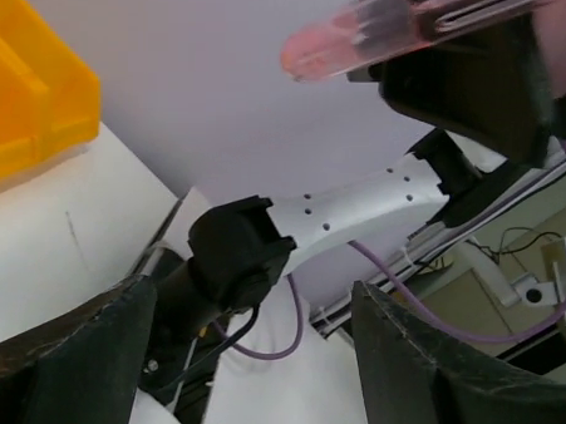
[request] Can you tell how far the surface at (466, 169) is from the camera?
A: 31.6 inches
B: 19.6 inches
[reply] B
[request] what depth is the surface at (377, 408) at
A: 4.4 inches
B: 2.0 inches
C: 6.5 inches
D: 3.0 inches
[reply] A
[request] Tell which is farther away: the surface at (458, 235) or the surface at (87, 423).
A: the surface at (87, 423)
B: the surface at (458, 235)
[reply] B
[request] How far away does the surface at (229, 181) sit from the point where this was shot?
A: 46.9 inches
B: 29.1 inches
[reply] B
[request] Find out if the surface at (186, 174) is farther than 10 inches from the camera
A: No
B: Yes
[reply] B
